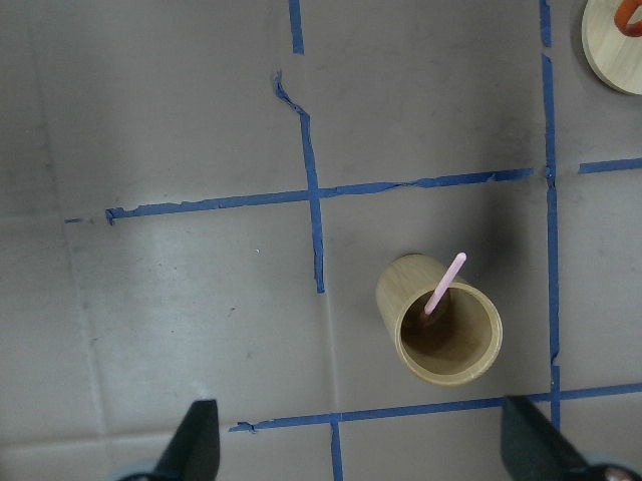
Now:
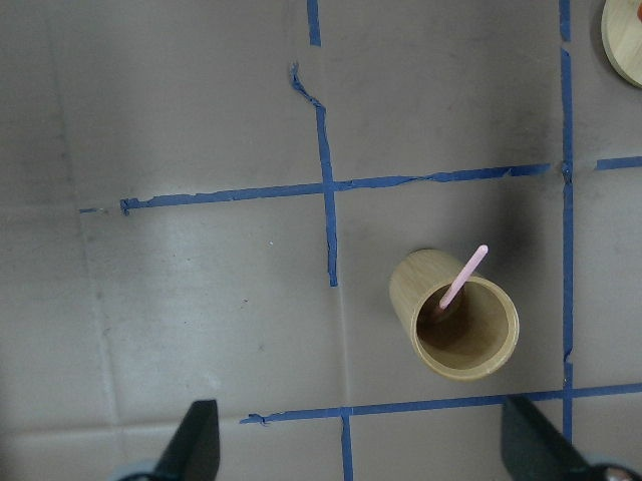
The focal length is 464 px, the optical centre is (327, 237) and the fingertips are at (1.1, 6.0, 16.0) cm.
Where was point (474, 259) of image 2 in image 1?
[454, 266]
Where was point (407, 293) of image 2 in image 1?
[392, 299]
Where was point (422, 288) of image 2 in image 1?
[406, 294]
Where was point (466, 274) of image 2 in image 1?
[448, 280]
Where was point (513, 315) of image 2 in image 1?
[496, 319]
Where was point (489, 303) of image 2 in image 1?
[472, 308]
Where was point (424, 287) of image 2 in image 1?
[408, 293]
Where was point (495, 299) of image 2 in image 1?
[478, 304]
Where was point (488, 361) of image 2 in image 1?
[472, 366]
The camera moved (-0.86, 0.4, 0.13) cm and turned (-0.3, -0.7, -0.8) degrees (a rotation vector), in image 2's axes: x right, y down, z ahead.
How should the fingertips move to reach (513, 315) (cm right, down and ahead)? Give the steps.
Match in image 1: (496, 319)
Lens distortion: small
Without the rotation = (496, 319) rotated by (0.3, 0.7, 0.8) degrees = (501, 319)
Shift in x = 501 − 513 = -12 px
Pixels from centre = 501 − 327 = 174 px
Depth = (focal length × move right − pixels from centre × move ahead) / shift = (464 × (-0.86) − 174 × 0.13) / (-12) = (-399.04 − 22.62) / (-12) = -421.66 / (-12) = 35.1 cm
Right of the camera = (x − centre x) × depth / focal length = (513 − 327) × 35.1 / 464 = 14.1 cm
Down from the camera = (y − centre y) × depth / focal length = (315 − 237) × 35.1 / 464 = 5.9 cm
Offset = (right, down, depth) − fingertips = (14.1, 5.9, 35.1) − (1.1, 6.0, 16.0) = (13.0, -0.1, 19.1) cm
Between the fingers? no
